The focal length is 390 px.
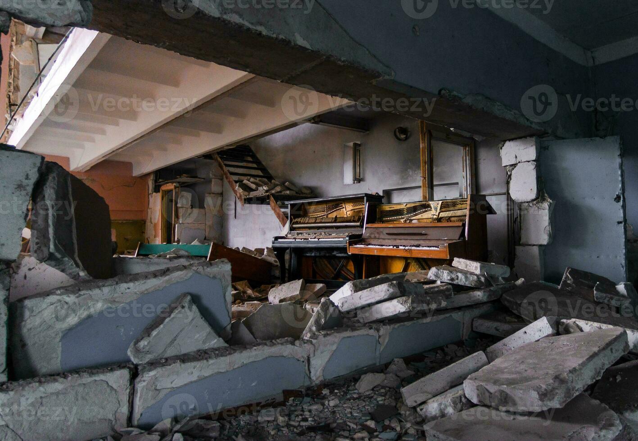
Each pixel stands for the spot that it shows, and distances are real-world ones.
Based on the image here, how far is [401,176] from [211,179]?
622cm

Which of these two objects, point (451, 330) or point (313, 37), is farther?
point (451, 330)

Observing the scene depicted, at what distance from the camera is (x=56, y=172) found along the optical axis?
1847 millimetres

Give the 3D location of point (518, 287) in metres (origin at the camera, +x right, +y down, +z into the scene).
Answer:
(1.88, 0.63, 3.71)

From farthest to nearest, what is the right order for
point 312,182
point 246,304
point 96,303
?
point 312,182
point 246,304
point 96,303

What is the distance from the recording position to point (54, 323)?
184cm

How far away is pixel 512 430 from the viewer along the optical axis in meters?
1.73

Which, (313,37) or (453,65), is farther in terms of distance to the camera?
(453,65)

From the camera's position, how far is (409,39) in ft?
9.14

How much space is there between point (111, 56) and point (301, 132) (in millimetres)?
5023

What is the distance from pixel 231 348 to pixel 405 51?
227cm

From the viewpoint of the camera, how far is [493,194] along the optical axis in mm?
5680

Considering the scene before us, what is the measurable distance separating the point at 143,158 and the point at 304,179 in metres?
4.78

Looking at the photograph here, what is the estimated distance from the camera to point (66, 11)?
1.62 meters

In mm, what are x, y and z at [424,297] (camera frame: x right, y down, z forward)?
(761, 555, 2822)

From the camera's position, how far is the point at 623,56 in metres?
4.79

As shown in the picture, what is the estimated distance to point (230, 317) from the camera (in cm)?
235

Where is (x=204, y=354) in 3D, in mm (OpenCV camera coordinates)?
(-623, 727, 2131)

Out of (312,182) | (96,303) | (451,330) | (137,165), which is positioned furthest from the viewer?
(137,165)

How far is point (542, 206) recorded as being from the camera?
4.32 m

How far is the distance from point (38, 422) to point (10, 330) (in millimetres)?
418

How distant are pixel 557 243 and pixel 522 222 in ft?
1.48

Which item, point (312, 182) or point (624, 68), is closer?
point (624, 68)
